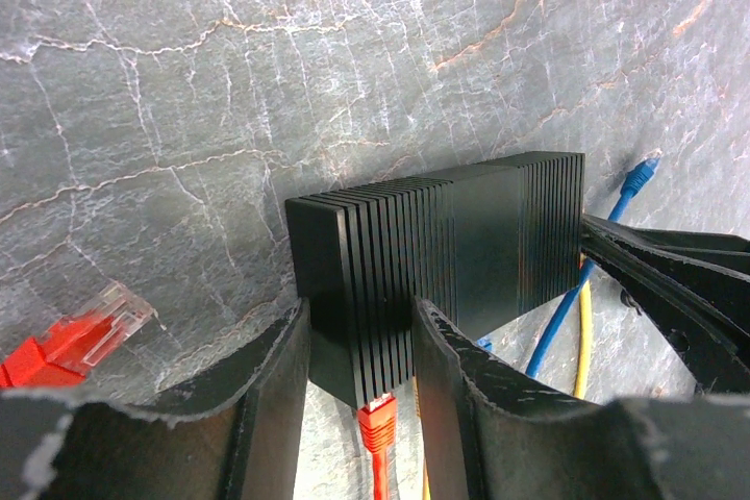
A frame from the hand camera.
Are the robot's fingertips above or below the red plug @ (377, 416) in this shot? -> In the shot, the robot's fingertips are above the red plug @ (377, 416).
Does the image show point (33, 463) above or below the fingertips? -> Point (33, 463) appears below the fingertips in the image.
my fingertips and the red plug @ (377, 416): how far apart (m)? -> I estimate 0.046 m.
